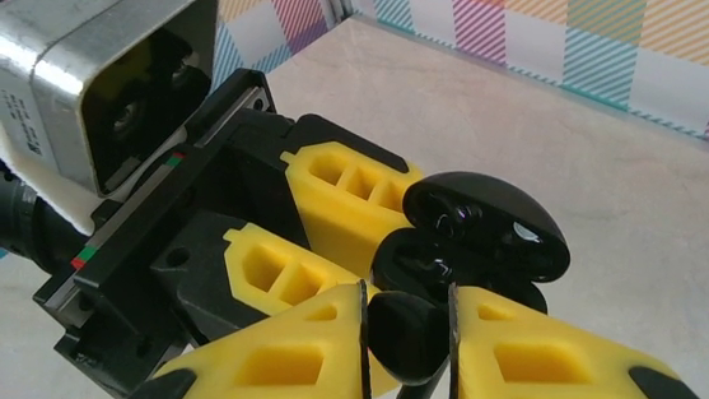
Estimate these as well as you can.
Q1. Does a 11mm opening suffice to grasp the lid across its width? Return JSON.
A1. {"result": false}

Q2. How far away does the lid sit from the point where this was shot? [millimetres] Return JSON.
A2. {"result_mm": 133}

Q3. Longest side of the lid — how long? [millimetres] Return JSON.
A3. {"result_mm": 44}

